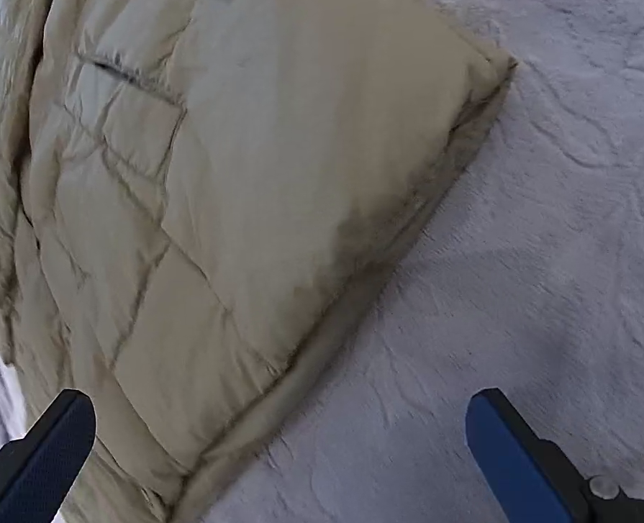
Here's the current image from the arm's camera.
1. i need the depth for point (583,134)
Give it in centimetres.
9.7 centimetres
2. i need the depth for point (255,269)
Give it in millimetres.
139 millimetres
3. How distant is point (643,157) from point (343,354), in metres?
0.114 metres
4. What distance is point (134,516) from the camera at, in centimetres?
25.4 centimetres
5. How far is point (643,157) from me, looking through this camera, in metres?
0.087 metres
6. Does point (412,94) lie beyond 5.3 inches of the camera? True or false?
false
